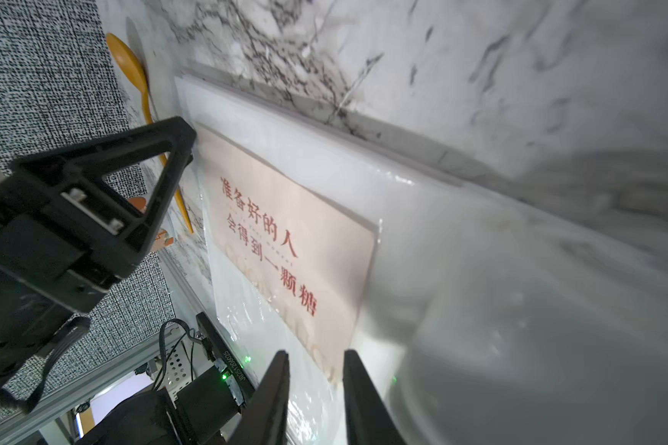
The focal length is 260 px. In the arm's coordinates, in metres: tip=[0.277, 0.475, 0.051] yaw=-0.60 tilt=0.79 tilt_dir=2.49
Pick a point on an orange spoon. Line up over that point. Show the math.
Orange spoon: at (131, 67)
Where the gripper would land: (361, 328)
Error right in the picture ≈ -0.253 m
Error up in the picture ≈ 0.107 m
Picture right, in the arm's axes = (cos(yaw), sin(yaw)) = (cos(-0.60), sin(-0.60)) = (0.825, -0.565)
Picture up, in the arm's axes = (-sin(yaw), cos(yaw)) = (0.565, 0.825)
Move = error right × picture right + error up × picture up = -0.253 × (0.825, -0.565) + 0.107 × (0.565, 0.825) = (-0.148, 0.231) m
Target = tip + move = (0.277, 0.475) + (-0.148, 0.231) = (0.129, 0.706) m
Distance to move = √((-0.148)² + 0.231²) = 0.274 m
Lined up before moving (within 0.02 m)? 0.274 ≥ 0.02, so no
